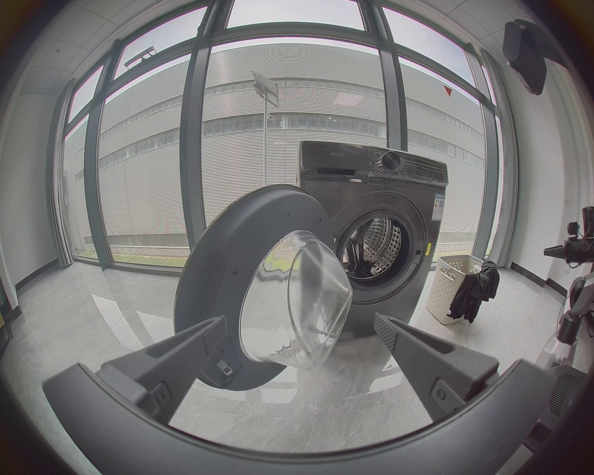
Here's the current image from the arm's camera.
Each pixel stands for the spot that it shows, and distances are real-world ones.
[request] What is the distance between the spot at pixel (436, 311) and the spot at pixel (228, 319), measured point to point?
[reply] ~1127 mm
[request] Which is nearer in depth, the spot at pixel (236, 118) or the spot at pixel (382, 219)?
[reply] the spot at pixel (382, 219)
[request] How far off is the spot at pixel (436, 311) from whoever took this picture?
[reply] ~719 mm
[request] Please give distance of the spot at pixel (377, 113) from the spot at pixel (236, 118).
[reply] ~1050 mm
